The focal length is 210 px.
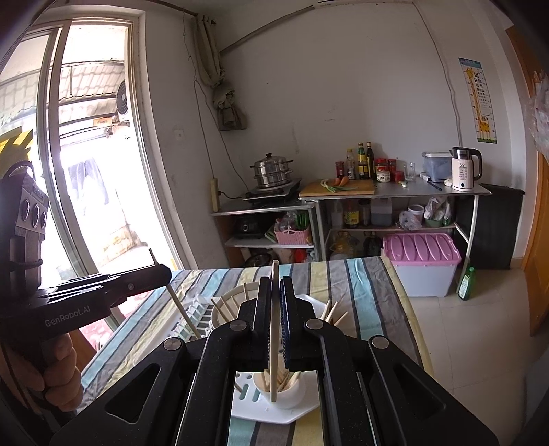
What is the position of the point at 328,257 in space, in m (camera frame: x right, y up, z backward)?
(0.381, -0.183, -1.408)

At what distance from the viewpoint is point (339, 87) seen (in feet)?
3.963

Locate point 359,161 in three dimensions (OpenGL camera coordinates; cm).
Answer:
(60.1, 48.1, -133.6)

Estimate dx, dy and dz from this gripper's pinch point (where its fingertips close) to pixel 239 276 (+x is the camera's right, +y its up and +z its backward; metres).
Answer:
(-0.099, -0.098, -0.481)

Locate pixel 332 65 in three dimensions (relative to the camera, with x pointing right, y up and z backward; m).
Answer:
(0.432, 1.198, -1.147)

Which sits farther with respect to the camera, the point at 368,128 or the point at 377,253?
the point at 377,253

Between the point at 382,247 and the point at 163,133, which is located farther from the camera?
the point at 382,247

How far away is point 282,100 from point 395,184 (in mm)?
1019

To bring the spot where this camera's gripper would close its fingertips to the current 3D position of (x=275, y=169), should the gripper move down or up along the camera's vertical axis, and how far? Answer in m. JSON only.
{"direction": "up", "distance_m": 0.429}

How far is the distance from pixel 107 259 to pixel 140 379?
3943 mm

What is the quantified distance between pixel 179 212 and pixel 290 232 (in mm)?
699

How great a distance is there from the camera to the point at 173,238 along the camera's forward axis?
49.73 inches

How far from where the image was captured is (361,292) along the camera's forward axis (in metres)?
0.440

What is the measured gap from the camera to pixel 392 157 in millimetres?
1248

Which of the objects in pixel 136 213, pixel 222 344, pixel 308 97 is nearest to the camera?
pixel 222 344

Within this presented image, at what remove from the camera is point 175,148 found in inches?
45.27

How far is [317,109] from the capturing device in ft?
4.392

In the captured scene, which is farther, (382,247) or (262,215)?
(262,215)

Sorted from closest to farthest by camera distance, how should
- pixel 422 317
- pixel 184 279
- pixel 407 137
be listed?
pixel 184 279
pixel 422 317
pixel 407 137

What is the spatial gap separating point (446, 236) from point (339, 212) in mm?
839

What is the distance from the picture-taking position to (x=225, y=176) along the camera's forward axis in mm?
1567

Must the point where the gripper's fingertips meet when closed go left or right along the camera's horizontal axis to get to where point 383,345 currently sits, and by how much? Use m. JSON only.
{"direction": "right", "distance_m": 0.040}

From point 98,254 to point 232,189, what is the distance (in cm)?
284.8

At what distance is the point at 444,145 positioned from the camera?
103.4cm

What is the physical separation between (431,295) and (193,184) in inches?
68.83

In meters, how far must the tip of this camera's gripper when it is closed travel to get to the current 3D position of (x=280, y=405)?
0.231

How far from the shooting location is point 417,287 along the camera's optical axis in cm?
107.6
